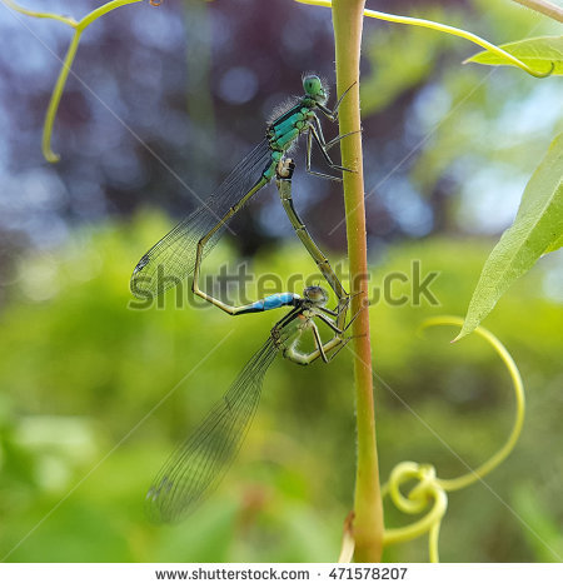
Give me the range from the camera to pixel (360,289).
Its depth is about 5.2 cm.

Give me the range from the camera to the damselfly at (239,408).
Its depth is about 8.3 cm.

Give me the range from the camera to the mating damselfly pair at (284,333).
Its depth is about 7.7 cm.

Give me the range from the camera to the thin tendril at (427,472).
Its depth is about 7.1 cm.

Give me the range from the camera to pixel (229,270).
Its depth is about 12.2 cm.

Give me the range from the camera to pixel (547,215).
Its depth is about 4.9 cm.

